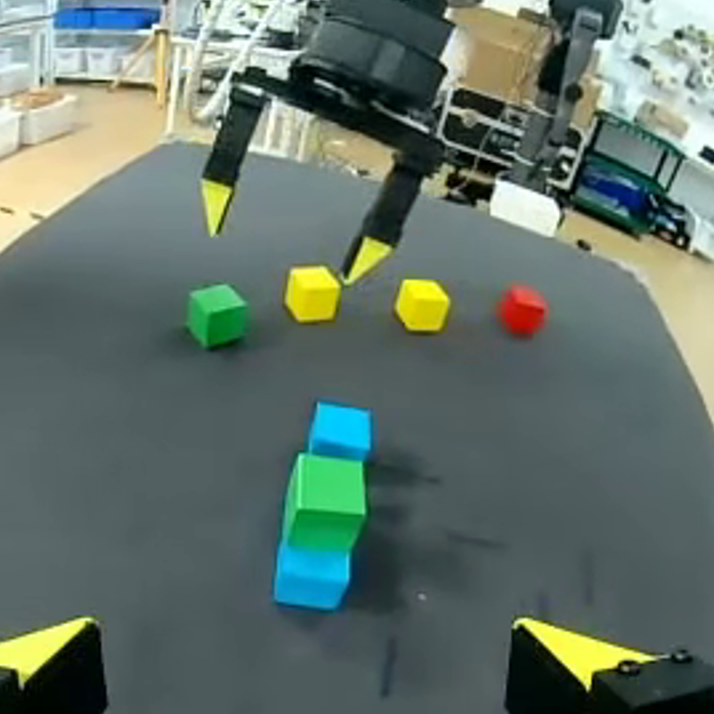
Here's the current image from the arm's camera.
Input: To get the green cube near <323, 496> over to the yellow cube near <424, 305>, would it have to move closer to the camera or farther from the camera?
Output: farther
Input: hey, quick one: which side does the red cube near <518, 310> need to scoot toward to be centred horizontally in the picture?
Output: left
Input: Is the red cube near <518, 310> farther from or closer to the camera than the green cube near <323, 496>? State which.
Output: farther
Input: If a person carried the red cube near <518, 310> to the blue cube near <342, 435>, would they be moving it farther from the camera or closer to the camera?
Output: closer
